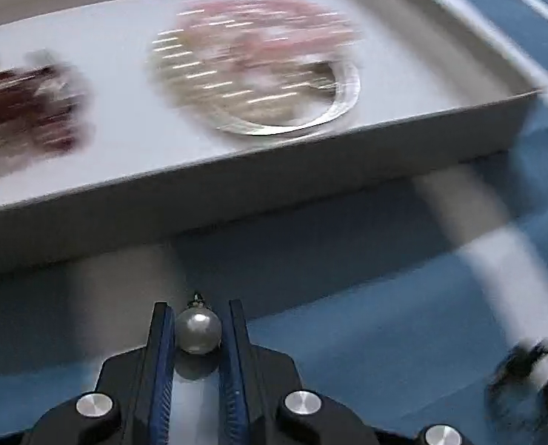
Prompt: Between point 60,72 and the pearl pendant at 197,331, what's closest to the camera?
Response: the pearl pendant at 197,331

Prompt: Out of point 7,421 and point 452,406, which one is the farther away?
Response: point 452,406

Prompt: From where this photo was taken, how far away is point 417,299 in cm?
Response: about 14 centimeters

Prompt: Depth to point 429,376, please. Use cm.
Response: about 13 centimeters

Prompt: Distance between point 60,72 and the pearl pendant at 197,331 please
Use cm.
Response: about 13 centimeters

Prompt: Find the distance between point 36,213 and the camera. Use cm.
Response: about 11 centimeters

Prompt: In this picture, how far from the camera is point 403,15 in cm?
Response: about 23 centimeters

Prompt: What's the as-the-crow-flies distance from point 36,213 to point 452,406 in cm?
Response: about 13 centimeters

